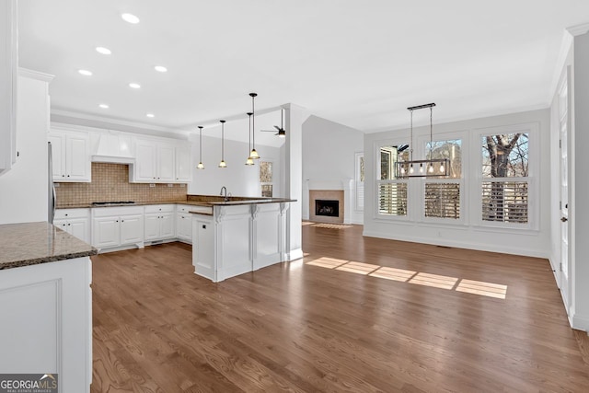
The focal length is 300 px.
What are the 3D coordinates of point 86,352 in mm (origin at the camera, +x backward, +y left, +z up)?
(-1496, 1031, -773)

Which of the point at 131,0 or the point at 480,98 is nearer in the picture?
the point at 131,0

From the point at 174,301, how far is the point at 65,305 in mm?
2062

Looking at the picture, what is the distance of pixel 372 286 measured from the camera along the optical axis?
12.5 ft

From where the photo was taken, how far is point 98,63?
3.57 meters

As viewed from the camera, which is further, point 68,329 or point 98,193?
point 98,193

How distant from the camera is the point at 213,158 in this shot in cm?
855

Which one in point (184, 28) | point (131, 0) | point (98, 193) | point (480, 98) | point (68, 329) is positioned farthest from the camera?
point (98, 193)

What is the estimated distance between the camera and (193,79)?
4055 millimetres

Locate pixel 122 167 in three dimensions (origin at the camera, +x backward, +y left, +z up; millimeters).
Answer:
(-6562, 3741, 622)

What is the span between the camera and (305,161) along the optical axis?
11.4 meters

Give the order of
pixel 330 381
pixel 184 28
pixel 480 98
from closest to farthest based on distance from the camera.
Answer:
pixel 330 381
pixel 184 28
pixel 480 98

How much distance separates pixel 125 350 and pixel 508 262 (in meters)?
5.53

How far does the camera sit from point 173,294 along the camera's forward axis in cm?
354

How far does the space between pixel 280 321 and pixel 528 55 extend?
387 centimetres

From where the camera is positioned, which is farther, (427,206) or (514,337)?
(427,206)

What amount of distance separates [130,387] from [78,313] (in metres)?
0.80

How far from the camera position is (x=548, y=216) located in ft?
17.2

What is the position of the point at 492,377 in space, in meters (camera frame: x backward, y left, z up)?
(-1.99, -1.31, -1.20)

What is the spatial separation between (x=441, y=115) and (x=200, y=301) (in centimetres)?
552

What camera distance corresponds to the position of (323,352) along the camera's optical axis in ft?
7.58

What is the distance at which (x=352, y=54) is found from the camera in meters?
3.27

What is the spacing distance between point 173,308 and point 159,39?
8.92 feet
